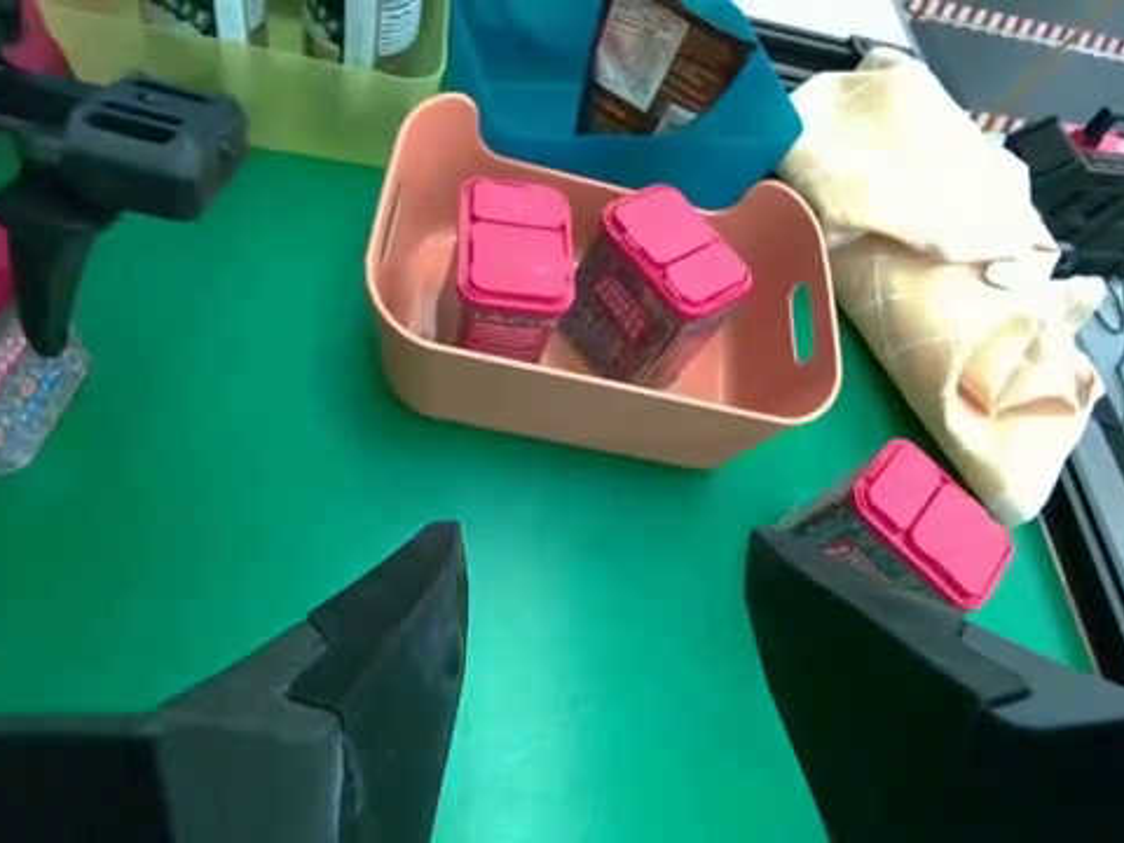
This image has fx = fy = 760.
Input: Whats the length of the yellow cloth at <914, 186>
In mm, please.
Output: My estimate is 276 millimeters.
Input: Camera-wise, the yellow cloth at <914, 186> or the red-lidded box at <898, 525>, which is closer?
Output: Closer: the red-lidded box
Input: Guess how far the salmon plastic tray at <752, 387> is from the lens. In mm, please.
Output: That's 387 millimeters.
